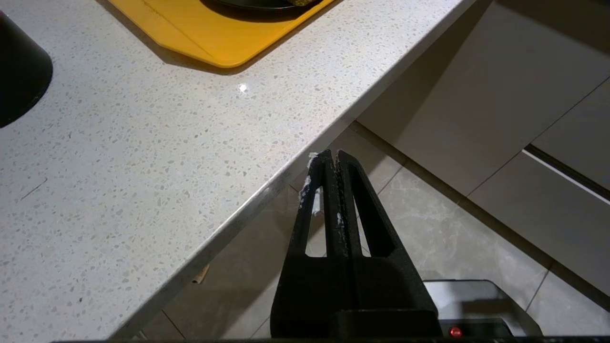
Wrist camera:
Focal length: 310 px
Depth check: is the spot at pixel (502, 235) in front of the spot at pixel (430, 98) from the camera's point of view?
no
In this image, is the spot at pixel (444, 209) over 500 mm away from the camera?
yes
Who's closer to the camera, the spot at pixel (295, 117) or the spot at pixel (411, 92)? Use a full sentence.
Comparing how far the spot at pixel (295, 117) and the spot at pixel (411, 92) are from the camera, the nearer is the spot at pixel (295, 117).
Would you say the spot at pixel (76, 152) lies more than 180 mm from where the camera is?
yes
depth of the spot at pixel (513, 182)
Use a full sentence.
From the viewpoint of this photo, the spot at pixel (513, 182) is 860 mm away.
